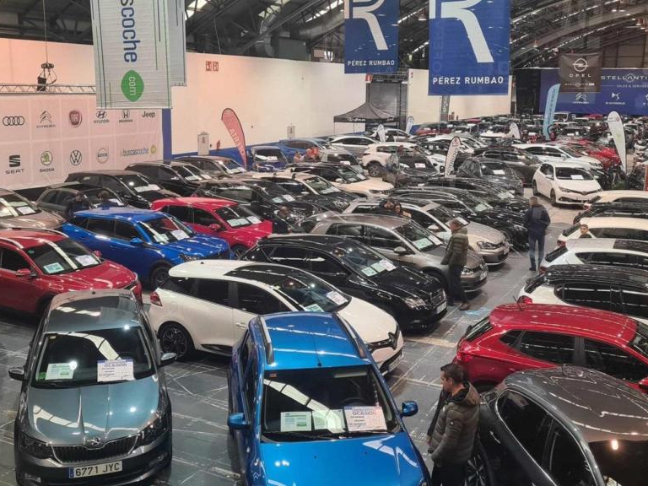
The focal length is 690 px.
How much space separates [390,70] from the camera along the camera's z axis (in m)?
19.0

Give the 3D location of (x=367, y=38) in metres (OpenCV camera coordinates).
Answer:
(1.17, -5.52, 18.51)

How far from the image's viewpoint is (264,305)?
846 centimetres

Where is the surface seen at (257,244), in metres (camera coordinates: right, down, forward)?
(-1.08, 0.02, 11.18)

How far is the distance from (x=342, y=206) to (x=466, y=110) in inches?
1696

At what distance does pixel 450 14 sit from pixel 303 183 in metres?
6.62

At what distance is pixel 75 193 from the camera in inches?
643

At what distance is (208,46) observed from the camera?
34021 mm

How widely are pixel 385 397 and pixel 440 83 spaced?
10.4m

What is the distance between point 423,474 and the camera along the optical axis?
5.10m

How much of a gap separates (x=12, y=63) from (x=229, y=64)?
11.4m

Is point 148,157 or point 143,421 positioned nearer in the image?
point 143,421

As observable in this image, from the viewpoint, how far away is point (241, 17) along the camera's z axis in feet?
114

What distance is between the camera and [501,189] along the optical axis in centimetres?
1996

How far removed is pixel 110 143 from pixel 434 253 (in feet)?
47.3

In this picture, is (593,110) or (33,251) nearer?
(33,251)

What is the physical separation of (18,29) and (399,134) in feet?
65.7

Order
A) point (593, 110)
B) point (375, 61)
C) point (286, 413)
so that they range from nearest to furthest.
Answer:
point (286, 413)
point (375, 61)
point (593, 110)

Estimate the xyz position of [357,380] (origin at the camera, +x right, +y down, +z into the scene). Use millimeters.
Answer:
(281, 1166, 5795)

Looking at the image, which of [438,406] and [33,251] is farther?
[33,251]

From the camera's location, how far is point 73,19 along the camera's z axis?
28346 millimetres

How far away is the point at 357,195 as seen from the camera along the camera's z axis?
1988cm

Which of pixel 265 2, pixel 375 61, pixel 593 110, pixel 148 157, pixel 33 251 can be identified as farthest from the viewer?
pixel 593 110
